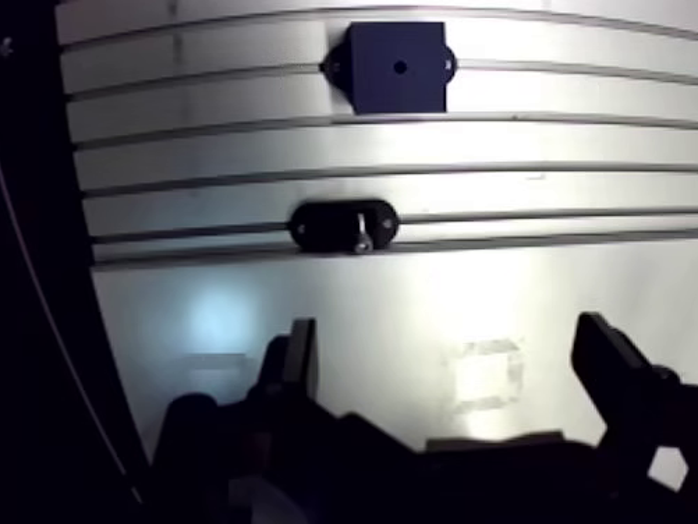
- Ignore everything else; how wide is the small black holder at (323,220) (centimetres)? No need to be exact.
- 5cm
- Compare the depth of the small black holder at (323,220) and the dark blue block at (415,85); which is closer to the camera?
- the dark blue block
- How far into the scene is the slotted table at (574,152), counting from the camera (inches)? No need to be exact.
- 20in
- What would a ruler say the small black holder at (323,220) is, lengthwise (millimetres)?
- 109mm
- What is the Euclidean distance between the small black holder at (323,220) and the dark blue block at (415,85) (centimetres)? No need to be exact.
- 16cm
